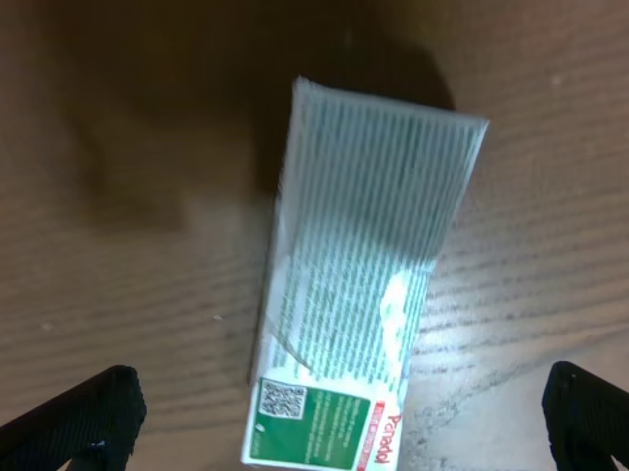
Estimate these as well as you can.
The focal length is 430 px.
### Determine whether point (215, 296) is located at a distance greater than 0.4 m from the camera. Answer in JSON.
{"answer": false}

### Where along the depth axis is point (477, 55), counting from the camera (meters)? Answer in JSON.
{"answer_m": 0.127}

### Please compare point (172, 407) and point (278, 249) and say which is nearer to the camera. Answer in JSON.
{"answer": "point (278, 249)"}

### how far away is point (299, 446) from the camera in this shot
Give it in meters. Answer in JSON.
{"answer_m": 0.135}

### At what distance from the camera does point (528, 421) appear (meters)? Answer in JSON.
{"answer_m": 0.172}

